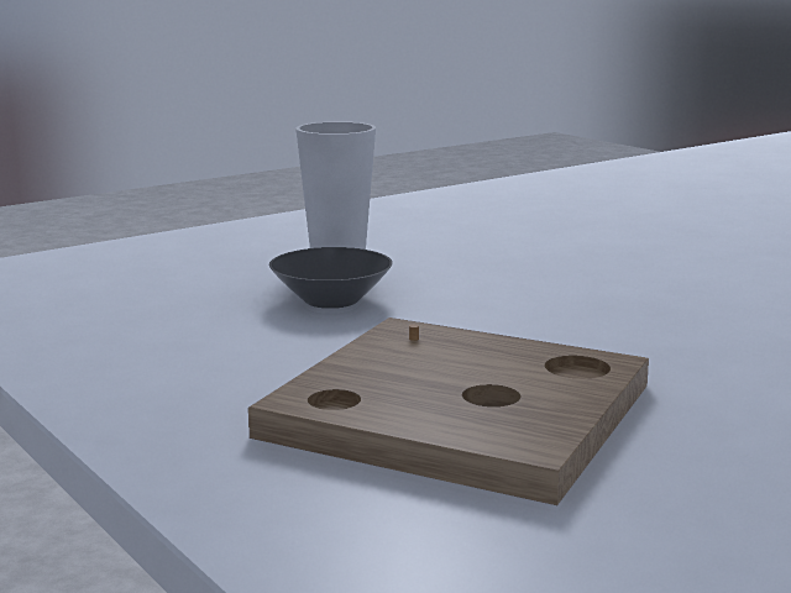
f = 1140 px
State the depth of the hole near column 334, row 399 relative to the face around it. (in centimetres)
About 0.7 centimeters.

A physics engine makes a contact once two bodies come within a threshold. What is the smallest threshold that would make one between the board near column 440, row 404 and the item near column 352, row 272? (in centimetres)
About 6.2 centimeters.

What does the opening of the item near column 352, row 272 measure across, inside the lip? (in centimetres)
About 9.1 centimeters.

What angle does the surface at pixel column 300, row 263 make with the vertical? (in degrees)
About 41°.

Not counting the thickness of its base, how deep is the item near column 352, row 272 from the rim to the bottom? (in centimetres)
About 2.3 centimeters.

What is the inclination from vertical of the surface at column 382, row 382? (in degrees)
About 90°.

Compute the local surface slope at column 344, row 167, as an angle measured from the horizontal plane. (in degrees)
About 85°.

